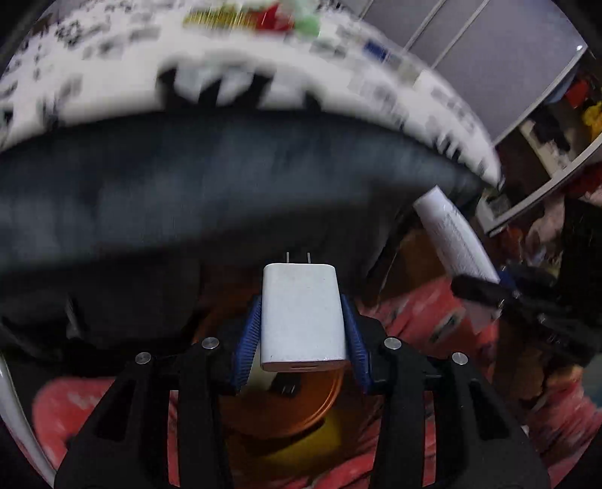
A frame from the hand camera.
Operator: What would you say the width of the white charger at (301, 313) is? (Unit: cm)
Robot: 3.7 centimeters
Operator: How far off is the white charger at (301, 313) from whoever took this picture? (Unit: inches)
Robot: 4.0 inches
